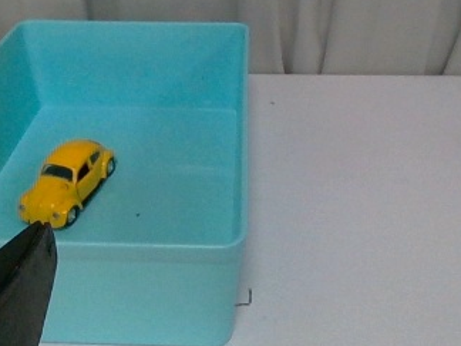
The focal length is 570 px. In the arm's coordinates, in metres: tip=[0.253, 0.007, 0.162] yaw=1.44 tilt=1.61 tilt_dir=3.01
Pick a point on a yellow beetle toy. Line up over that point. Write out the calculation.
Yellow beetle toy: pixel (69, 180)
Spot straight below the gripper: below the picture
Error right in the picture: about -0.127 m
Error up in the picture: about 0.291 m
Picture right, in the arm's axes = (cos(yaw), sin(yaw)) = (cos(1.44), sin(1.44)) = (0.130, 0.991)
Picture up, in the arm's axes = (-sin(yaw), cos(yaw)) = (-0.991, 0.130)
Move = error right * picture right + error up * picture up = -0.127 * (0.130, 0.991) + 0.291 * (-0.991, 0.130) = (-0.305, -0.088) m
New position = tip + move = (0.253, 0.007) + (-0.305, -0.088) = (-0.052, -0.081) m
Distance to move = sqrt((-0.305)^2 + (-0.088)^2) = 0.317 m
Already lined up (within 0.02 m)? 0.317 >= 0.02, so no
